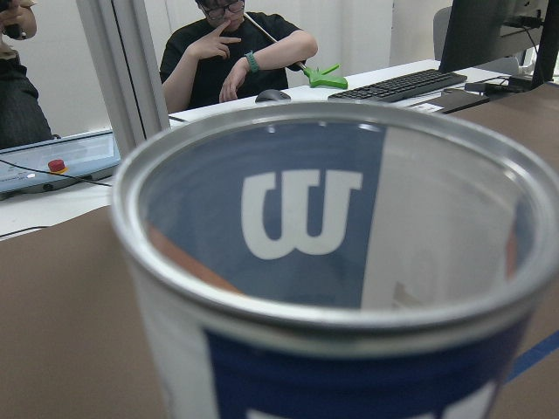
Prompt: Could you estimate how far the spot at (56,149) is from the camera? Measure in cm. Tell me briefly.
Response: The scene depth at the spot at (56,149) is 91.6 centimetres.

Prompt: Could you estimate how far the spot at (209,28) is from the camera? Measure in cm. Tell me briefly.
Response: The scene depth at the spot at (209,28) is 144.7 centimetres.

Prompt: Could you estimate how far the spot at (385,402) is from the camera? Measure in cm. Tell me briefly.
Response: The scene depth at the spot at (385,402) is 7.6 centimetres.

